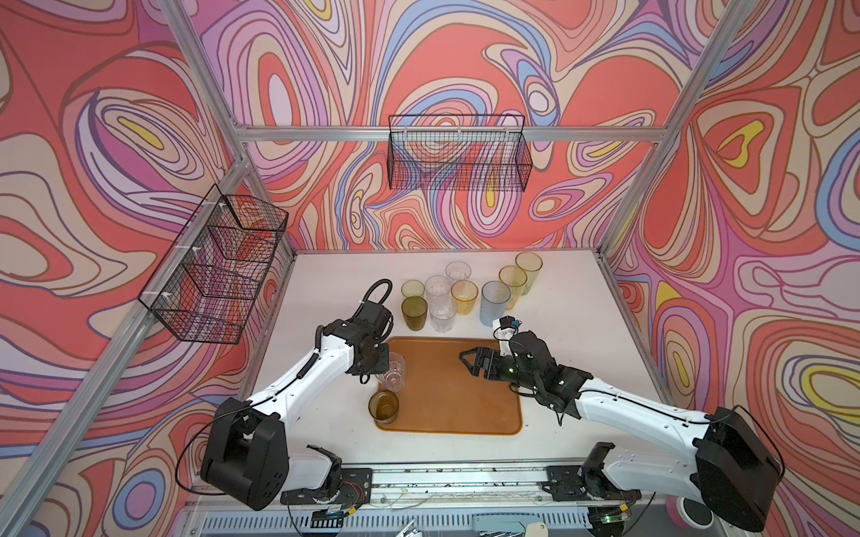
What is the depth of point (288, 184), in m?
1.05
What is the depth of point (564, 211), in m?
1.15
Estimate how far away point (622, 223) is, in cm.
115.5
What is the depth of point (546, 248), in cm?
127.1
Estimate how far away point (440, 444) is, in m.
0.82
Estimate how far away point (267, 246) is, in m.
0.80
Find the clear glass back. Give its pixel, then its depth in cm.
(456, 270), 112.5 cm
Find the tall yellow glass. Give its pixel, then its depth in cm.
(514, 277), 104.3 cm
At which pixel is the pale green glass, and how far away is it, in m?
(410, 288), 1.038 m
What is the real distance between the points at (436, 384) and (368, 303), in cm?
35.0
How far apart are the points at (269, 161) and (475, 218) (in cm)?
68.0
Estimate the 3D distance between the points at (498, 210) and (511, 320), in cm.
51.6
